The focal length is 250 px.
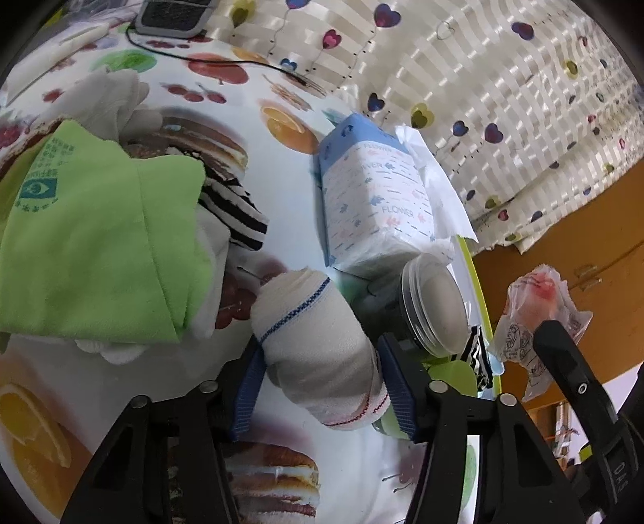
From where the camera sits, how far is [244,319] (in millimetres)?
126

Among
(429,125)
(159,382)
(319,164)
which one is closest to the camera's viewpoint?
(159,382)

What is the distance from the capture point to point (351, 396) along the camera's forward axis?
93mm

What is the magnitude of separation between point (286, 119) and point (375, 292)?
0.675 ft

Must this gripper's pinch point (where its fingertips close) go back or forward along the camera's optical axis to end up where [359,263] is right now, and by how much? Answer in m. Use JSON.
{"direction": "forward", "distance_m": 0.037}

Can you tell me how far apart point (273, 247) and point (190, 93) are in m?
0.178

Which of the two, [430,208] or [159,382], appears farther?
[430,208]

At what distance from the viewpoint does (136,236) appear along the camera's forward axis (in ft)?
0.207

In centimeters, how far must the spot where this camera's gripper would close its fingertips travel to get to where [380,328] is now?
4.3

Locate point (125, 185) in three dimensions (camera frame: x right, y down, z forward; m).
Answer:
(-0.069, -0.031, 0.064)

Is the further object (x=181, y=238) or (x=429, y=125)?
(x=429, y=125)

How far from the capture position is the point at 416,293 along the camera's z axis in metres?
0.130

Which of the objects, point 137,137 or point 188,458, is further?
point 137,137

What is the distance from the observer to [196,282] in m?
0.077

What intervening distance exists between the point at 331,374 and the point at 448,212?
13.8 cm

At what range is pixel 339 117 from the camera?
0.324 metres

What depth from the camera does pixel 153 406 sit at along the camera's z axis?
0.061 meters

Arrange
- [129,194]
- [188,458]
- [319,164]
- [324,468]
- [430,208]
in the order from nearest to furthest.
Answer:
[188,458] < [129,194] < [324,468] < [430,208] < [319,164]

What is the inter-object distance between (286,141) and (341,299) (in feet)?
0.592

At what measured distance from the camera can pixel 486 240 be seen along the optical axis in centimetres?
82.8

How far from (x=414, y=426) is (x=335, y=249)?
5.03 inches

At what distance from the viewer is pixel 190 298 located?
7.5cm

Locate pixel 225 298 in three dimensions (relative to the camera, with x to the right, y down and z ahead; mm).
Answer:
(-51, 13, 124)

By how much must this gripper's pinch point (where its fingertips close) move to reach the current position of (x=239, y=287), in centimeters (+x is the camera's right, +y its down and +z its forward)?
(-4.5, -2.8, 0.1)

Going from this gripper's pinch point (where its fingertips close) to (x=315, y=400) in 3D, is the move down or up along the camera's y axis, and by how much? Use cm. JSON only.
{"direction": "down", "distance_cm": 1.8}

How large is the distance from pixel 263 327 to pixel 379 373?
5.3 cm

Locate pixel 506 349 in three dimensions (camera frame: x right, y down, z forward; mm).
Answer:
(102, 41, 104)
